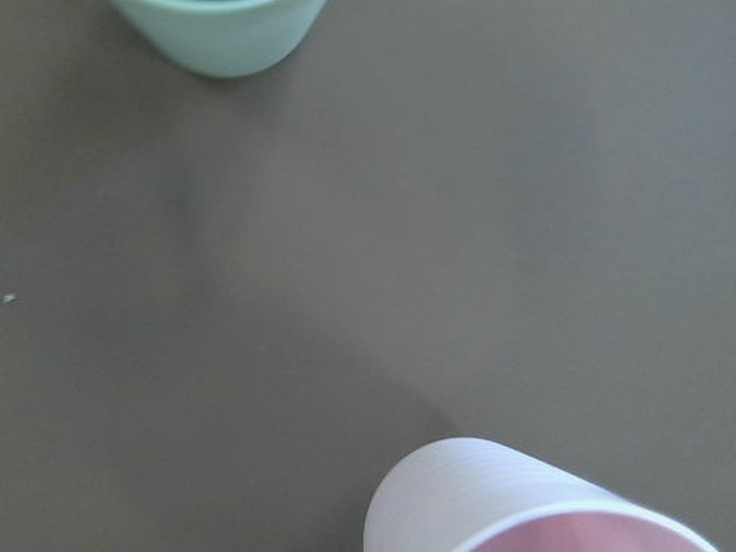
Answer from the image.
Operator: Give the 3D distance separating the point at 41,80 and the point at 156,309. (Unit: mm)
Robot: In the real scene, the point at 41,80 and the point at 156,309 are separated by 84 millimeters, point to point.
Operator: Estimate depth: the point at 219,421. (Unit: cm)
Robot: The z-distance from the camera to the point at 219,421 is 23.1 centimeters.
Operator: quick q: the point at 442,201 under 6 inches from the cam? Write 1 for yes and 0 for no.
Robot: 0
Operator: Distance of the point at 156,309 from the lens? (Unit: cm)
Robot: The distance from the camera to the point at 156,309 is 22.8 centimeters.
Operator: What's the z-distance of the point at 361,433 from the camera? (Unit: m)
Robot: The point at 361,433 has a depth from the camera of 0.239 meters.
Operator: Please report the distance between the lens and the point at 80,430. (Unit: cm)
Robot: Measured from the camera, the point at 80,430 is 22.4 centimeters away.
